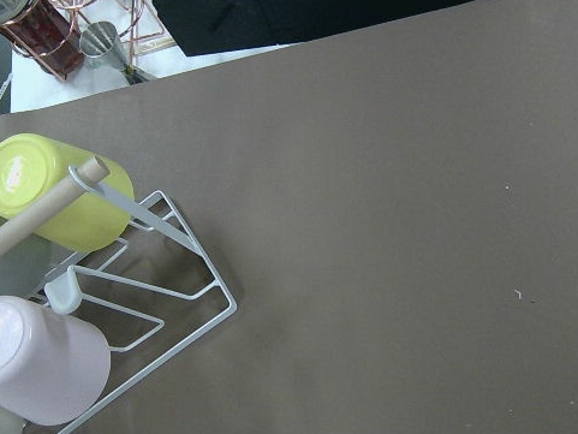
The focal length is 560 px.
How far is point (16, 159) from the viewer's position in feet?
1.19

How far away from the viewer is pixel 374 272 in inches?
17.71

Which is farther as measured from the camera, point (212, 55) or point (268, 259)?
point (212, 55)

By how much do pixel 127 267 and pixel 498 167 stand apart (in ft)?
1.08

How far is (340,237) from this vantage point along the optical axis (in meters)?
0.47

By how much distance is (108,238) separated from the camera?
0.42m

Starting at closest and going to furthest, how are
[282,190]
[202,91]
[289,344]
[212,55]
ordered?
[289,344] < [282,190] < [202,91] < [212,55]

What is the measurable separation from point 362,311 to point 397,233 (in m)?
0.07

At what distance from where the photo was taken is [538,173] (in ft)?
1.45

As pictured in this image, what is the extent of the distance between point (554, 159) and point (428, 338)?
0.576ft

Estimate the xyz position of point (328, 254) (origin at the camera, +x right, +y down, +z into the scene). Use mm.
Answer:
(33, 31, 464)

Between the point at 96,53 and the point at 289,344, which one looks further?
the point at 96,53

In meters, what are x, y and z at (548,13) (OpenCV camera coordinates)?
(0.223, -0.174, 0.480)

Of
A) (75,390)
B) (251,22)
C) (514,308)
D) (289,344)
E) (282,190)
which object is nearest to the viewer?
(75,390)

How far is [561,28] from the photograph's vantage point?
47.4 centimetres

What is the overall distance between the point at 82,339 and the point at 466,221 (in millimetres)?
299

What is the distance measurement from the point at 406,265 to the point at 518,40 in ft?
0.72

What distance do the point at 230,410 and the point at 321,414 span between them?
0.246 feet

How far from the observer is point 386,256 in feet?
1.48

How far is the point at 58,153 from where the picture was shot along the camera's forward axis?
1.202 feet

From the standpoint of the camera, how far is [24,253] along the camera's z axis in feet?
1.36

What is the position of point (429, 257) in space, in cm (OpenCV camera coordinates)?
(11.3, 3.3, 44.2)
